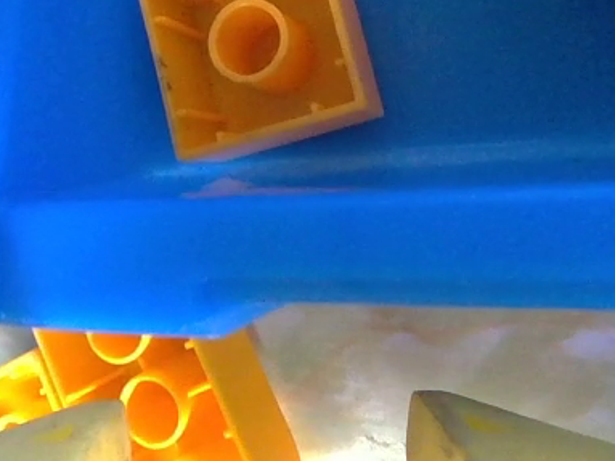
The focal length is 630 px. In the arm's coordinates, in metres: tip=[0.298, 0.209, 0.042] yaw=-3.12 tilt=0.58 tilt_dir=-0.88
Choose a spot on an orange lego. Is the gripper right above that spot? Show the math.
Orange lego: pixel (257, 42)
Spot straight below the gripper: (326, 369)
Error right in the image ≈ -0.006 m
Error up in the image ≈ 0.061 m
Image right, in the arm's axes = (cos(yaw), sin(yaw)) = (cos(-3.12), sin(-3.12)) = (-1.000, -0.022)
Image up, in the arm's axes = (-sin(yaw), cos(yaw)) = (0.022, -1.000)
Move = error right · image right + error up · image up = -0.006 · (-1.000, -0.022) + 0.061 · (0.022, -1.000) = (0.007, -0.061) m
Goal = tip + move = (0.298, 0.209) + (0.007, -0.061) = (0.305, 0.148) m
Length of the move = √(0.007² + (-0.061)²) = 0.061 m
Lined up (within 0.02 m)? 0.061 ≥ 0.02, so no
